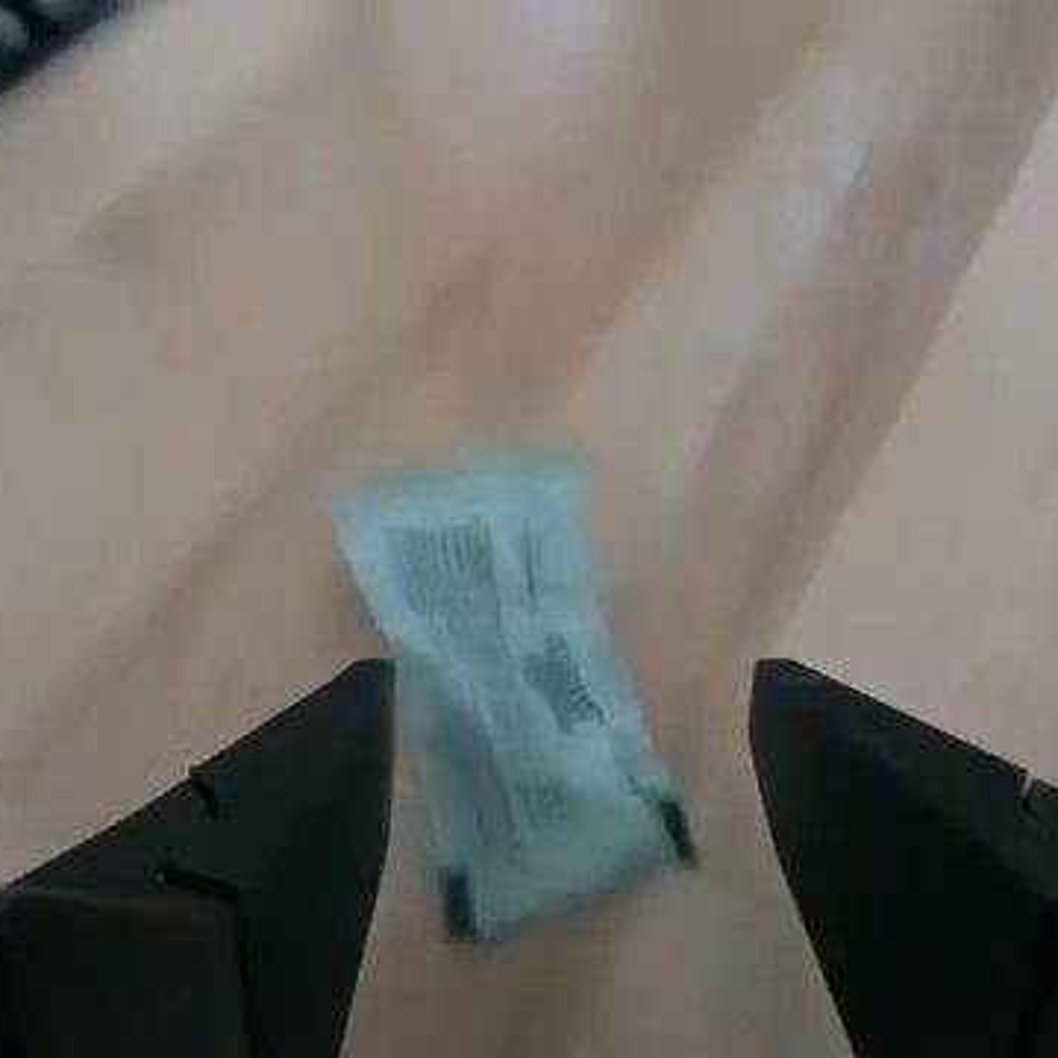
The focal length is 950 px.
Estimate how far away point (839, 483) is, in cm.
13.7
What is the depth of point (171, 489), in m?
0.142
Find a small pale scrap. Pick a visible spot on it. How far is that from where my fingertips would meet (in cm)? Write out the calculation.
Where the fingertips would meet: at (569, 696), depth ≈ 10.9 cm
Small pale scrap: at (553, 809), depth ≈ 11.1 cm
Forward = object depth − fingertip depth = 11.1 − 10.9 = 0.2 cm
Right of the fingertips ≈ -0.2 cm
Down from the fingertips ≈ 1.4 cm
Distance = √(forward² + right² + down²) = √(0.2² + (-0.2)² + 1.4²) = 1.4 cm
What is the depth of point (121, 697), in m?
0.125
